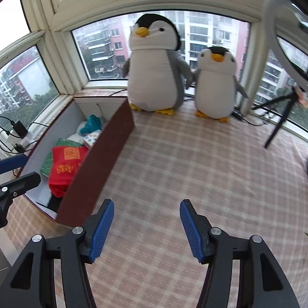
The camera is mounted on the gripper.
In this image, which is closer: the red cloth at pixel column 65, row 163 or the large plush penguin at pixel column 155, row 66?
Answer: The red cloth.
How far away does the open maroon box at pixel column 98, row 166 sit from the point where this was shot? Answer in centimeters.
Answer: ~27.8 centimeters.
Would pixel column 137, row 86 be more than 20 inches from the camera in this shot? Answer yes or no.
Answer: No.
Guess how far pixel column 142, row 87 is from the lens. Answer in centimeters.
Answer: ~37.6 centimeters.
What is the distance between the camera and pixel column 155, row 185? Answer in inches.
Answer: ~12.1 inches.
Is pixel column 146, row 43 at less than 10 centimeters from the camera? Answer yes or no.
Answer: No.
